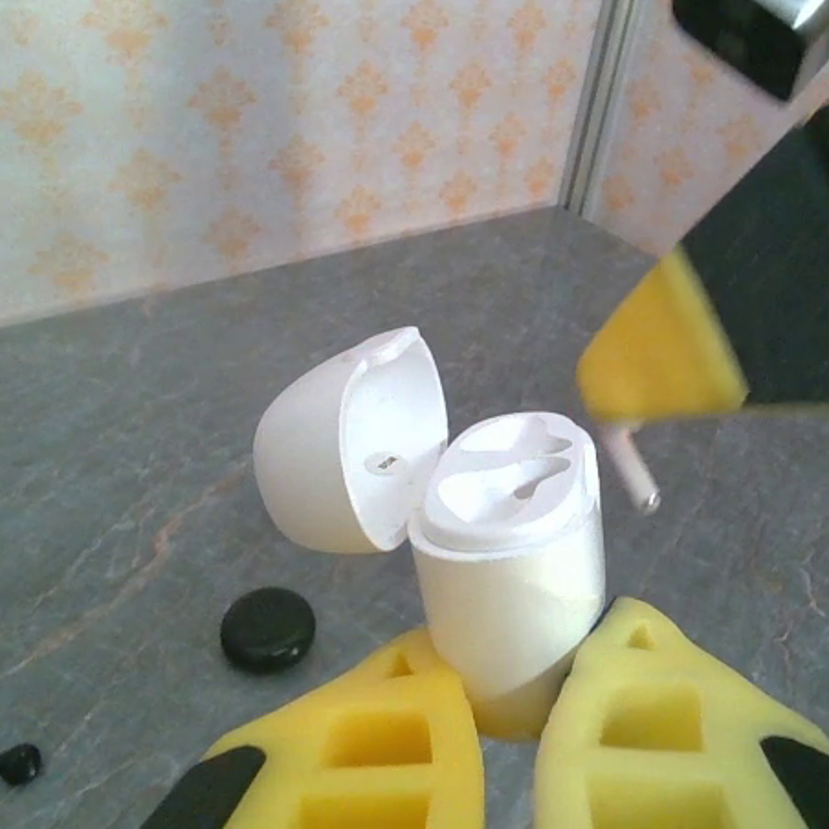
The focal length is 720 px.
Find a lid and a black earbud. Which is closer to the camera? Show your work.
Lid: pixel (349, 444), depth: about 7.5 cm
Black earbud: pixel (19, 763), depth: about 32.0 cm
Comparison: 7.5 < 32.0
Closer: lid
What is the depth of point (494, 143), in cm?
86.4
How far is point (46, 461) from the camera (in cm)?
46.8
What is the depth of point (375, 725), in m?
0.07
